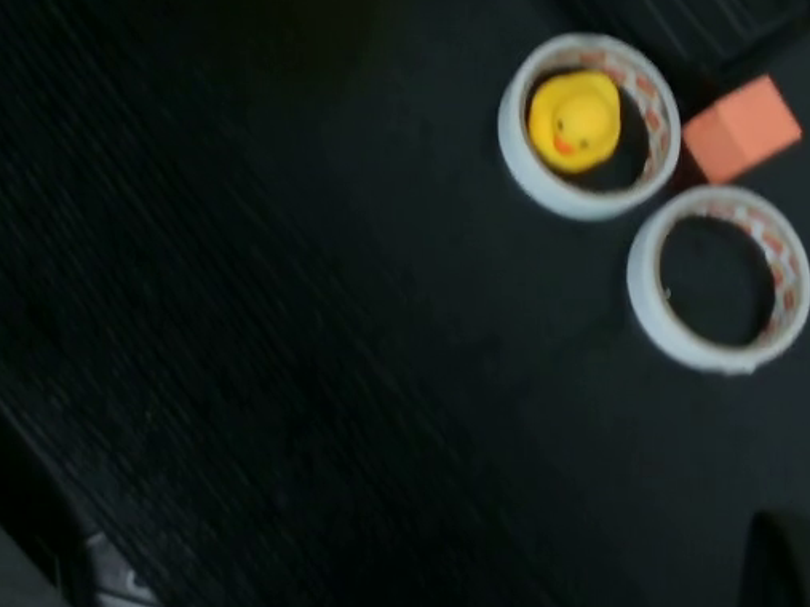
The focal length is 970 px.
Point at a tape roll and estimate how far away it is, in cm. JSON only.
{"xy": [738, 206], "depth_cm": 50.7}
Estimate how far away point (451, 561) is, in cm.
44.3
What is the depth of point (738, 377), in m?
0.504
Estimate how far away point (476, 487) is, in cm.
45.3
